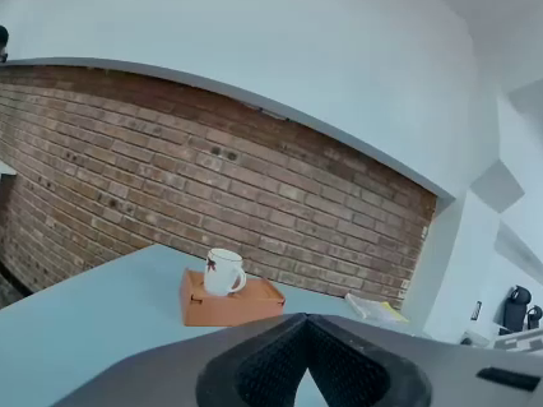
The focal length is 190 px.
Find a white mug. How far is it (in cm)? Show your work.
Location: (223, 268)
Endpoints: (205, 272), (244, 272)
Apparent span = 244 − 205 = 39 px
Real span ≈ 8.0 cm
Distance = focal length × real span / apparent span = 190 × 8.0 / 39 = 39.0 cm
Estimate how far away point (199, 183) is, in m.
0.707
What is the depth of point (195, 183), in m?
0.704
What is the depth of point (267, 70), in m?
0.590
